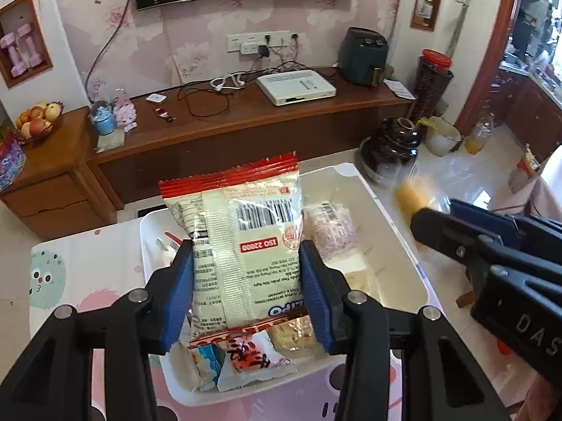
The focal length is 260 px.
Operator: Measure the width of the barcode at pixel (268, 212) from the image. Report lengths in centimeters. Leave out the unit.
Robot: 1.1
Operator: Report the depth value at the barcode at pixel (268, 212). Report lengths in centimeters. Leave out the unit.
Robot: 10.8
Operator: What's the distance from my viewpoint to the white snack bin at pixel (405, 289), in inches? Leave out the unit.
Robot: 10.6
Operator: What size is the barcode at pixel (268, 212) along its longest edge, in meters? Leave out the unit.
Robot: 0.024
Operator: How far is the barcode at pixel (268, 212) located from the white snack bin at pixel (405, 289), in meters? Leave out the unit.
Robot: 0.283
